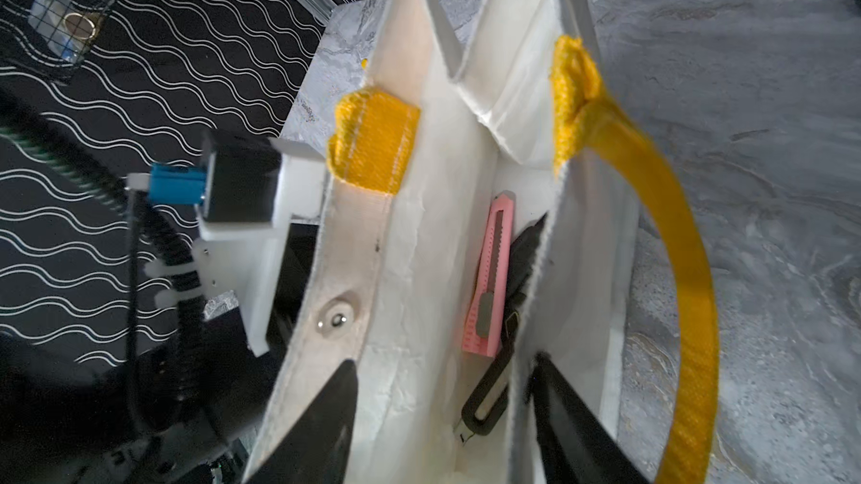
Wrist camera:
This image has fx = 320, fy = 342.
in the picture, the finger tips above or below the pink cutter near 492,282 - below
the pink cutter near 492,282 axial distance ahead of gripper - 156 millimeters
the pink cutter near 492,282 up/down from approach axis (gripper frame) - 99 millimeters down
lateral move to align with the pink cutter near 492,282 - 37 millimeters right
